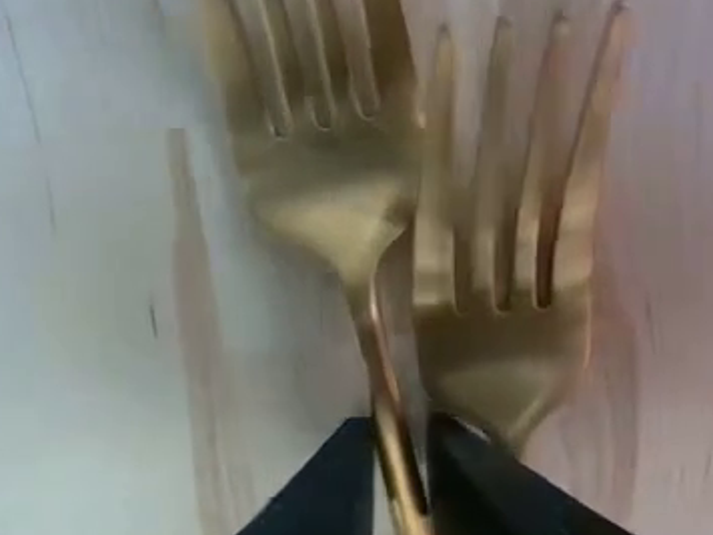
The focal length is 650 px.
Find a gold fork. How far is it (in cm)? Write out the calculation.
Position in the image: (503, 243)
Endpoints: (420, 209), (593, 230)
Apparent size = sqrt((593 - 420)**2 + (230 - 209)**2) = 174 px
Physical size ~ 2.4 cm
Distance from the camera = focal length * physical size / apparent size = 650 * 2.4 / 174 = 9.0 cm
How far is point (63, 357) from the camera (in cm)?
10.5
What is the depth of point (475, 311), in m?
0.093
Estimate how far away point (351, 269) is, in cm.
8.9
